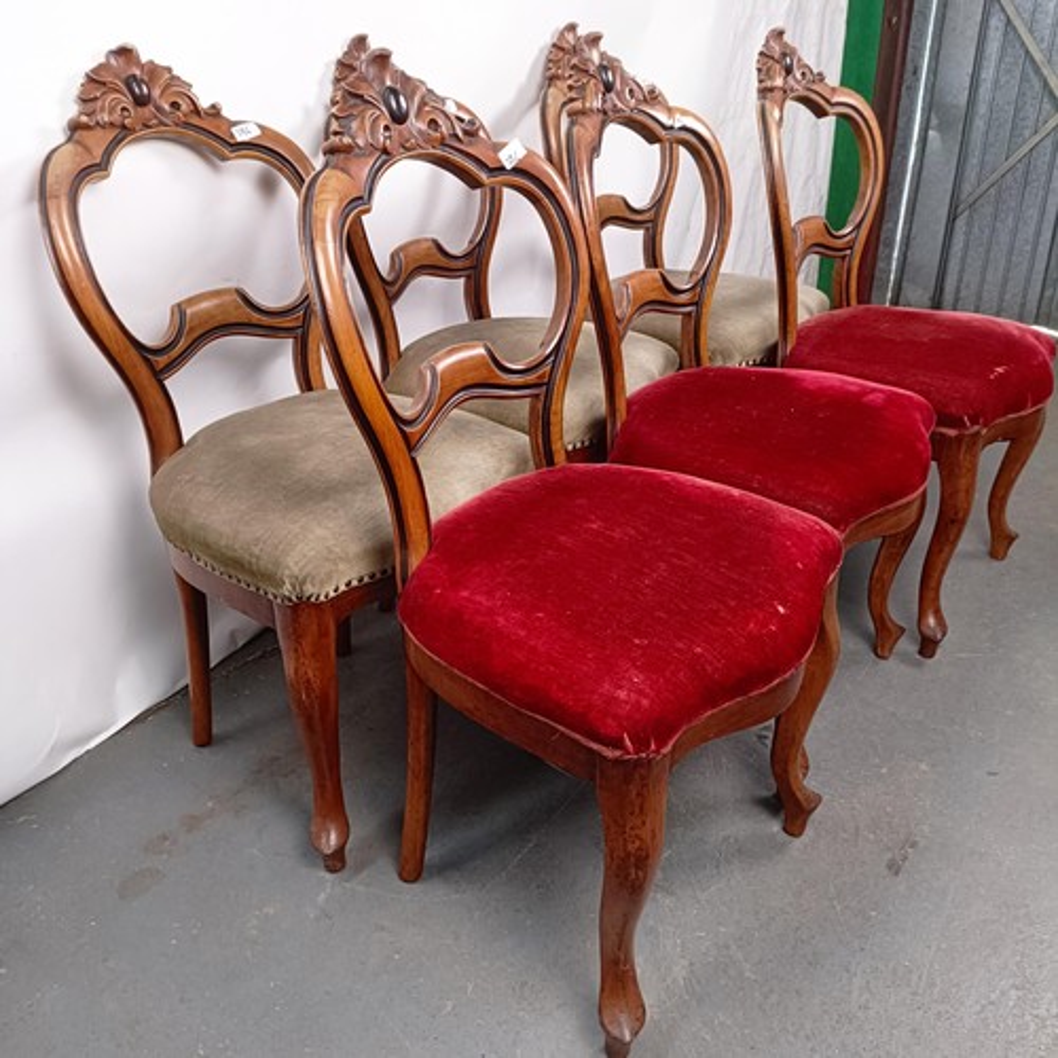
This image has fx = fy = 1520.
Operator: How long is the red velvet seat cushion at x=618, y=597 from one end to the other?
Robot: 0.48 m.
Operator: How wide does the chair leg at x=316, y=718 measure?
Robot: 0.05 m wide.
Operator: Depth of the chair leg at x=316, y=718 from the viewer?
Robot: Roughly 1.92 m from the viewpoint.
